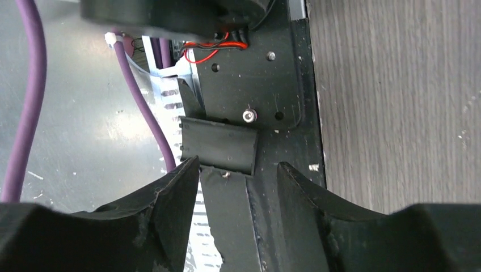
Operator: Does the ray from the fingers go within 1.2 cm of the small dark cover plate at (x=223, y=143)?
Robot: nope
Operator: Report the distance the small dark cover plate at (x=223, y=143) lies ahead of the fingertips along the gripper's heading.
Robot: The small dark cover plate at (x=223, y=143) is 0.032 m ahead.
